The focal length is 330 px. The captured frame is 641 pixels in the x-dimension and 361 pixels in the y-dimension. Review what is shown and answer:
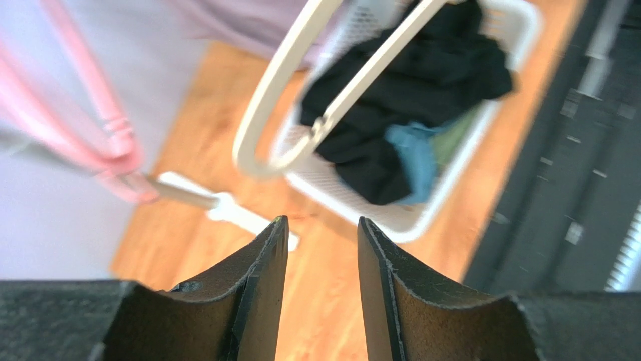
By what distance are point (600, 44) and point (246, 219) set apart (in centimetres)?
61.6

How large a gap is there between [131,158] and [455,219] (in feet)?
1.39

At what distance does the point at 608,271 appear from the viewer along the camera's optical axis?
1.301 feet

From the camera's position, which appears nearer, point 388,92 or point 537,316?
point 537,316

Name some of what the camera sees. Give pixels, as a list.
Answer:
- hanger (271, 82)

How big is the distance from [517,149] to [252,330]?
19.89 inches

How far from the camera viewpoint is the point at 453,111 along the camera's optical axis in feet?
1.29

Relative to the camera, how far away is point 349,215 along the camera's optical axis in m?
0.44

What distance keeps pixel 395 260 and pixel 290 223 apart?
1.683 ft

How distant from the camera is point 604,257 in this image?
15.77 inches

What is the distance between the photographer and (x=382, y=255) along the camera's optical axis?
0.10m

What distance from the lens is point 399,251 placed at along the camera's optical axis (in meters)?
0.10

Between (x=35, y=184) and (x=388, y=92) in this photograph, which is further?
(x=35, y=184)

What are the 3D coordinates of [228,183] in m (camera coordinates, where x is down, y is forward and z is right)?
(-0.001, 0.672, -0.200)

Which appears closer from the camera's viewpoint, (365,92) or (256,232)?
(365,92)

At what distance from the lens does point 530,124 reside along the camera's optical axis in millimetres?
471

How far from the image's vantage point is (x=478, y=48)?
0.40 meters

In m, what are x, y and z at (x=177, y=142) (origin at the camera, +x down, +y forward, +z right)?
(-0.097, 0.756, -0.345)
